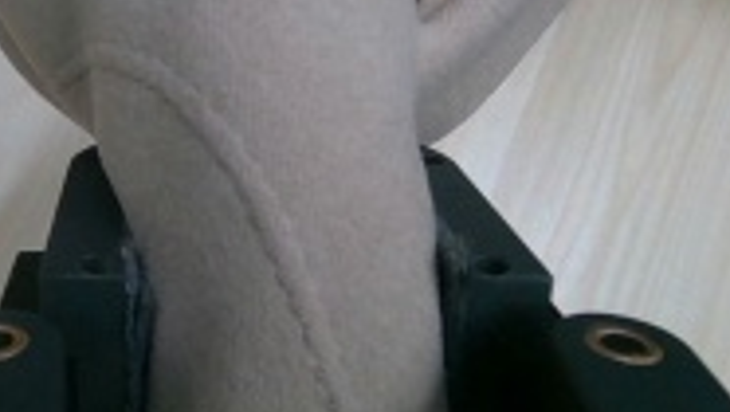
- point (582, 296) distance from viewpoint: 271 mm.
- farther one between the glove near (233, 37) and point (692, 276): Point (692, 276).
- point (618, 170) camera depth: 290 mm.
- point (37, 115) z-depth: 219 mm.
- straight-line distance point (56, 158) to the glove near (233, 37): 155 mm.
